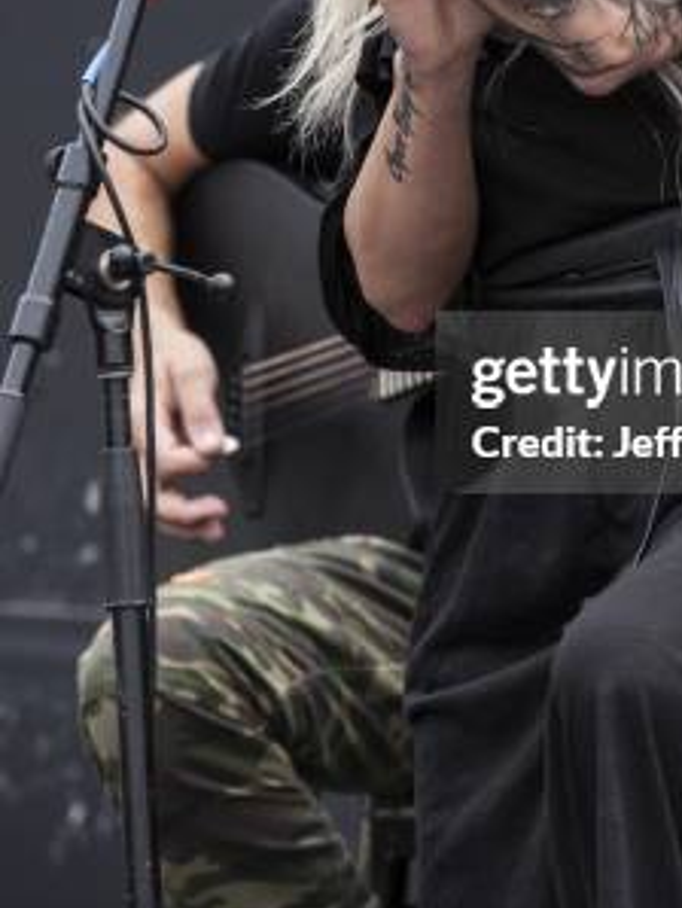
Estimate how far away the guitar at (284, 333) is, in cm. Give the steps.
Edges: (266, 167), (340, 533)
Actual span ≈ 38.9 cm
Apparent span = √((340 - 266)² + (533 - 167)²) = 373 px
Focal length ≈ 7660 px
Depth = focal length × actual span / apparent span = 7660 × 38.9 / 373 = 798.9 cm
